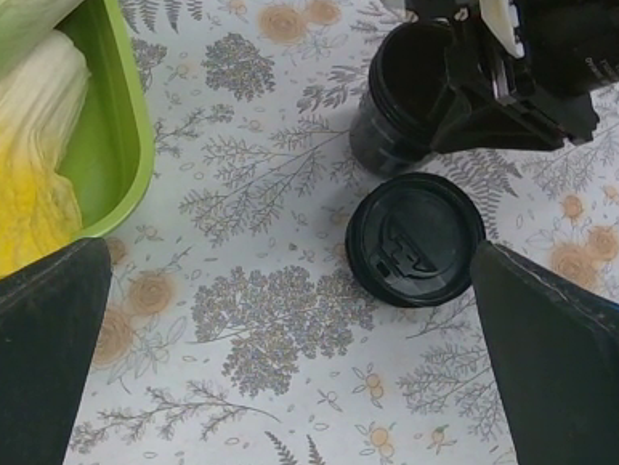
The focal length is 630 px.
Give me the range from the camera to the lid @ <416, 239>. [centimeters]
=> 44.7
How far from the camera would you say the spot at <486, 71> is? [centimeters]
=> 27.9
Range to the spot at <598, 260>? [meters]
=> 0.526
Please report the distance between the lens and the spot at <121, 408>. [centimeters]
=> 40.5
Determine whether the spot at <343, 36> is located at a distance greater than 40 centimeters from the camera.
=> yes
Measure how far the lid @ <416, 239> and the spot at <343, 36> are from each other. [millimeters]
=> 200
